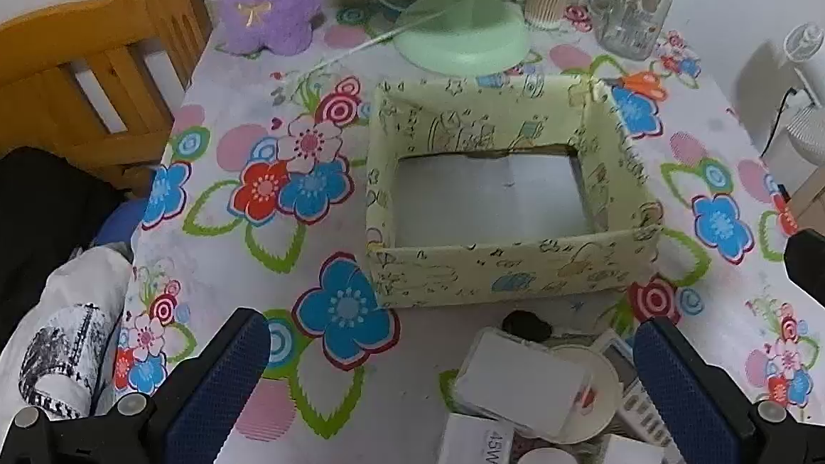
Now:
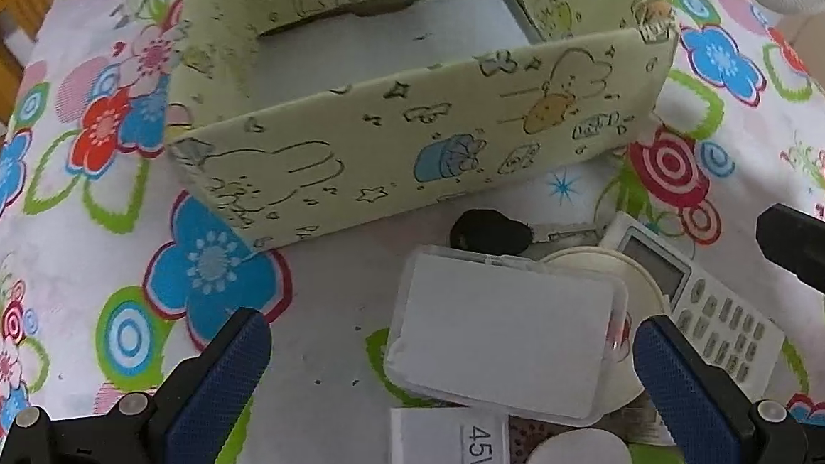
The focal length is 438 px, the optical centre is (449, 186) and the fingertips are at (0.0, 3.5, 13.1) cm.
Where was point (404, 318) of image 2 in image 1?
[469, 365]
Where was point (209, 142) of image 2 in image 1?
[394, 256]
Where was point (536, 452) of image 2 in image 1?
[524, 457]
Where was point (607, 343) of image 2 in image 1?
[575, 403]
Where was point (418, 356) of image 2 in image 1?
[472, 386]
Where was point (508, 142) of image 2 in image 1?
[548, 279]
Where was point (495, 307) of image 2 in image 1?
[521, 368]
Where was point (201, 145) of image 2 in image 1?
[389, 256]
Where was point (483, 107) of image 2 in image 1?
[537, 264]
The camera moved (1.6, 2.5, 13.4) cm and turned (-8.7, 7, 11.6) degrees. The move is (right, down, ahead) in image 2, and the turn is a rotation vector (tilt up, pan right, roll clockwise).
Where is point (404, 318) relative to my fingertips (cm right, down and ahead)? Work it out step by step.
Match in image 1: (469, 365)
Lens distortion: too large to triangulate
Estimated depth ≈ 15.8 cm
Right of the camera ≈ -1.7 cm
Down from the camera ≈ 4.9 cm
From the fingertips = (right, down, depth) - fingertips = (-1.7, 4.9, 15.8) - (0.0, 3.5, 13.1) = (-1.7, 1.4, 2.7) cm
Between the fingers? no
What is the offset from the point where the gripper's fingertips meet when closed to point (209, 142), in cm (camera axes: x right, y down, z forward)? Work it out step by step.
Match in image 1: (394, 256)
Lens distortion: too large to triangulate
Estimated depth ≈ 11.9 cm
Right of the camera ≈ -7.3 cm
Down from the camera ≈ -1.4 cm
From the fingertips = (right, down, depth) - fingertips = (-7.3, -1.4, 11.9) - (0.0, 3.5, 13.1) = (-7.3, -4.9, -1.2) cm
Between the fingers? no
